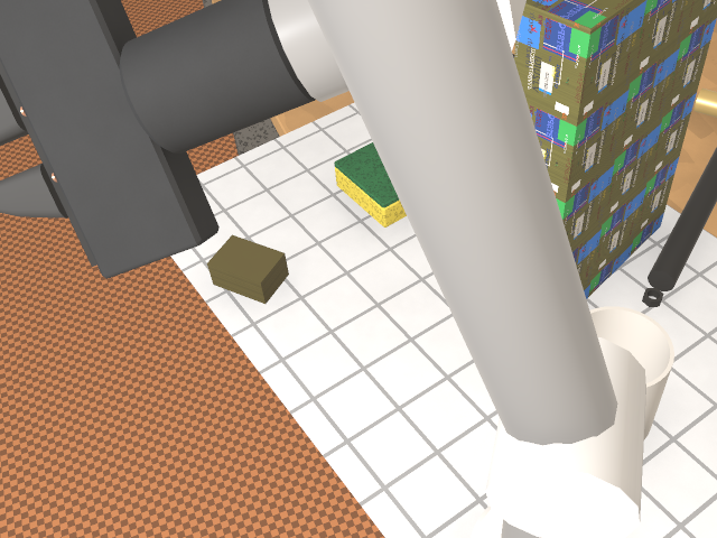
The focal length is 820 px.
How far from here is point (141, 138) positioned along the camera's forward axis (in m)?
0.39

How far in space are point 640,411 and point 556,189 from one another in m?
0.22

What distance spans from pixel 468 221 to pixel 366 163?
1.820 ft

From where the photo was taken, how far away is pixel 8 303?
202.5cm

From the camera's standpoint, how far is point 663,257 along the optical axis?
74.8 centimetres

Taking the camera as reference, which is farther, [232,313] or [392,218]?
[392,218]

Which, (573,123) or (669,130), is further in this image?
(669,130)

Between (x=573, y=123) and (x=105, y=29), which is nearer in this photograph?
(x=105, y=29)

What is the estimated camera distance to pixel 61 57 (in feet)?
1.26

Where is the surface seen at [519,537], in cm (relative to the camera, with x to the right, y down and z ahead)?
(9.8, 16.3, 49.5)

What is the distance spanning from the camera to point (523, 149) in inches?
11.88

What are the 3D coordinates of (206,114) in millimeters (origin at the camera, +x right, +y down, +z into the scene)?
(-68, -70, 371)

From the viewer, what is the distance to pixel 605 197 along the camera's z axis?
657 mm

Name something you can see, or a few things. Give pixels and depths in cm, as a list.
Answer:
- nut (654, 294): 74.4 cm
- hammer (716, 174): 81.7 cm
- sponge (369, 185): 83.1 cm
- box (612, 113): 58.4 cm

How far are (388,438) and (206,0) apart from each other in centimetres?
77.9

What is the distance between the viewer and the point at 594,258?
2.328 ft

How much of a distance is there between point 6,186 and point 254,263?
0.37 metres

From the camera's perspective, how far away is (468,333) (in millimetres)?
366
